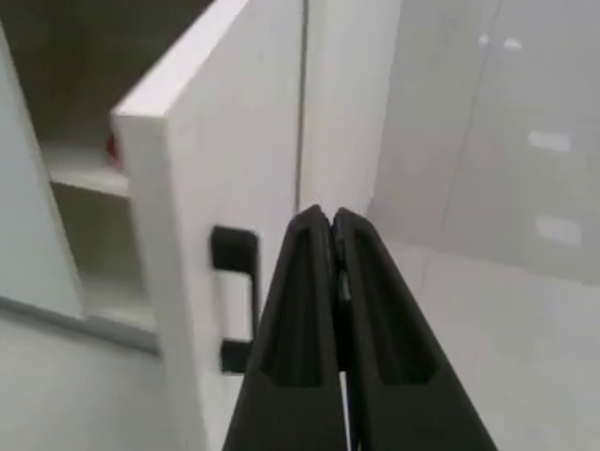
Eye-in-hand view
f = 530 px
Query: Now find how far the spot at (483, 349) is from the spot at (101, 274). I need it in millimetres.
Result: Just about 747 millimetres.
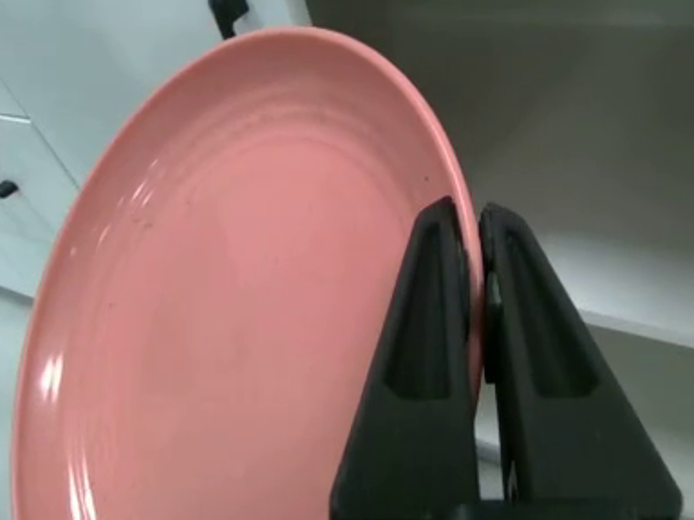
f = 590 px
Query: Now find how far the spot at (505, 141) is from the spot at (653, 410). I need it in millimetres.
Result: Just about 349 millimetres.
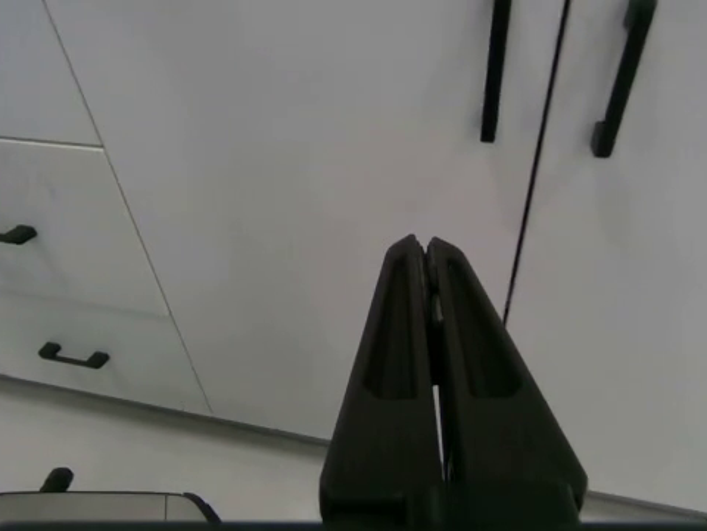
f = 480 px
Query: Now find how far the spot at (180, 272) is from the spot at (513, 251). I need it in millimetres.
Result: Just about 356 millimetres.
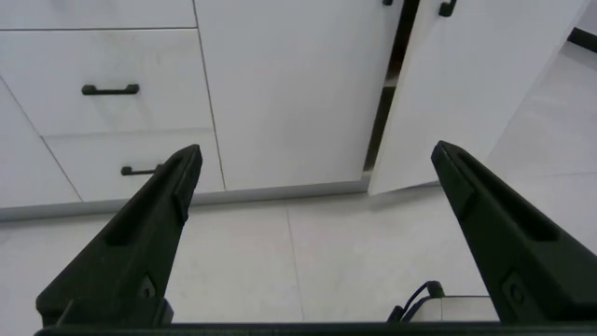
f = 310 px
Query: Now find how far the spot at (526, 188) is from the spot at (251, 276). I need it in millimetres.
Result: Just about 984 millimetres.
